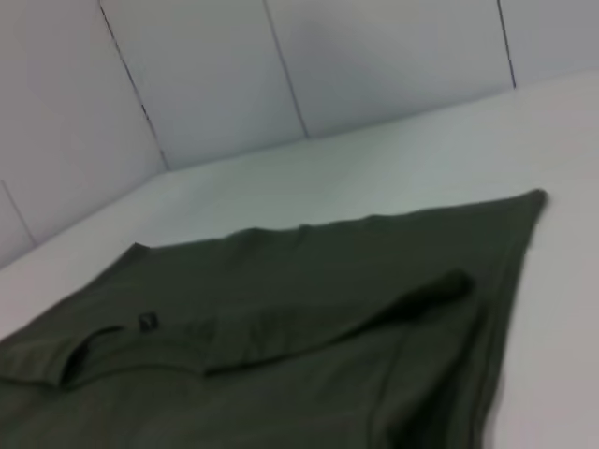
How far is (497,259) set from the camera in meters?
0.433

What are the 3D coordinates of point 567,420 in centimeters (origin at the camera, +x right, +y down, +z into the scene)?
(12.2, 9.0, 26.7)

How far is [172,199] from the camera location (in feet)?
3.391

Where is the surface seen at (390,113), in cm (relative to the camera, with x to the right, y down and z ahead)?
(15.5, -20.5, 102.6)

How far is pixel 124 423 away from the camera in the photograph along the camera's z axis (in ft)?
1.262

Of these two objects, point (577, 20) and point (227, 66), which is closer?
point (577, 20)

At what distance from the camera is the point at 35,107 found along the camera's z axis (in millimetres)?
1052

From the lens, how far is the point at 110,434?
37.7cm

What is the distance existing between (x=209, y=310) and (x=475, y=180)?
317mm

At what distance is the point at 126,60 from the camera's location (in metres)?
1.224

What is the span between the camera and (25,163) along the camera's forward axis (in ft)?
3.378

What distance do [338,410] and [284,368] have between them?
0.072 m

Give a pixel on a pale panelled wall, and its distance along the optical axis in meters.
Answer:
[281,75], 1.078 meters

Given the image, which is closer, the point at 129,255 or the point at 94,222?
the point at 129,255

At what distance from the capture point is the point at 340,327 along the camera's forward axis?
41.0cm

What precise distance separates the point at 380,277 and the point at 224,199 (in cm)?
48.5

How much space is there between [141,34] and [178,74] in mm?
107

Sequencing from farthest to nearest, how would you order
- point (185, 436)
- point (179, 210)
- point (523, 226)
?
1. point (179, 210)
2. point (523, 226)
3. point (185, 436)
